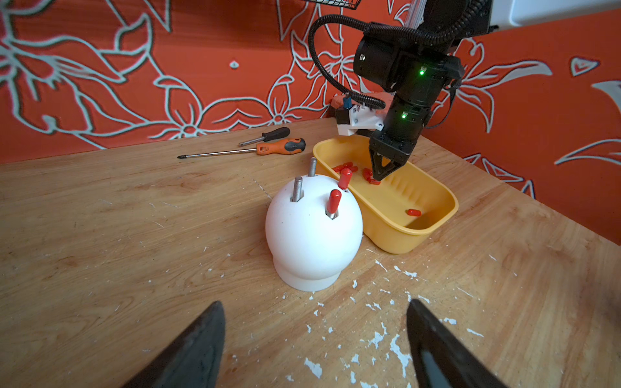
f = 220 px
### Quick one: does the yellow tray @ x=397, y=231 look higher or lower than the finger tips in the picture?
higher

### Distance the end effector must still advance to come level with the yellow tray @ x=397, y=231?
about 6.8 inches

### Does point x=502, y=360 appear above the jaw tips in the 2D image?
no

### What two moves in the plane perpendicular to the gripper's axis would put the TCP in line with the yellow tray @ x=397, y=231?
right by 4.4 inches, then down by 3.6 inches

